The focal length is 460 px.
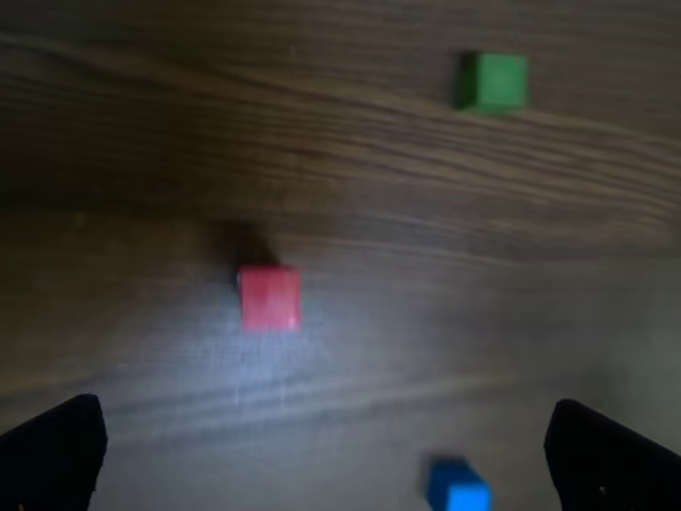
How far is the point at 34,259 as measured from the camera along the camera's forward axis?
221 mm

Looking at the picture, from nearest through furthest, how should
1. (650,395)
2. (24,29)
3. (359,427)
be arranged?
1. (24,29)
2. (359,427)
3. (650,395)

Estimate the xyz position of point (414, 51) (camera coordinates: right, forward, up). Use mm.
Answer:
(42, 259, 114)

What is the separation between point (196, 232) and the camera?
0.785ft

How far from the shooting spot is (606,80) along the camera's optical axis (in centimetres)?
29.2

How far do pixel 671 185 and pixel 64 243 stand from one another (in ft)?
1.219

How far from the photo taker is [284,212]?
0.819 ft

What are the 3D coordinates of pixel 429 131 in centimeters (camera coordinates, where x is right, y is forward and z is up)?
(5.1, 26.6, 7.1)

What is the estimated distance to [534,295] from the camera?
29.4cm

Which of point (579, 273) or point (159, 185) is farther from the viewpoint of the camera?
point (579, 273)

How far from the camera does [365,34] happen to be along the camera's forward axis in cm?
25.1

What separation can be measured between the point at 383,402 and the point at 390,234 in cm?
10.0

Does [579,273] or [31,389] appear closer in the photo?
[31,389]

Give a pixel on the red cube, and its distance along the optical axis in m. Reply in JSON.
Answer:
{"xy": [268, 297], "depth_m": 0.200}

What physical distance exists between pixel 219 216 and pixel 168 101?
0.208 feet

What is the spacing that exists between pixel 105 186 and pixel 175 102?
55 millimetres

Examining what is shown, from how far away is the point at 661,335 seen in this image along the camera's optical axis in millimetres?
323

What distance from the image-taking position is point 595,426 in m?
0.081
